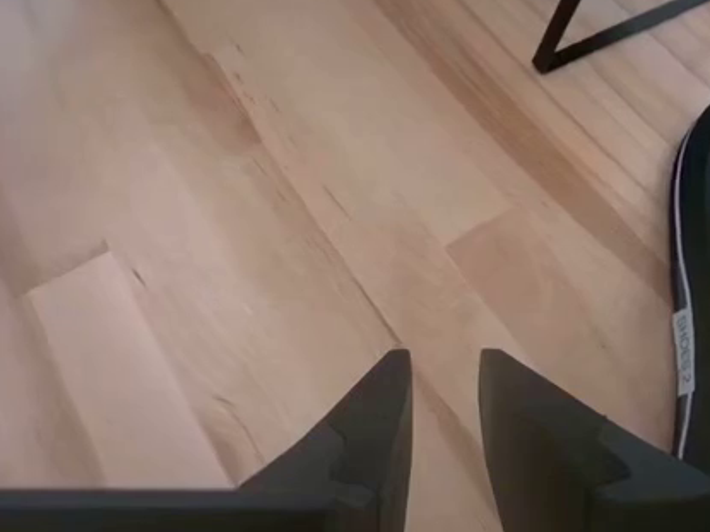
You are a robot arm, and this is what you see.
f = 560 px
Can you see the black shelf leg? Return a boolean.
True
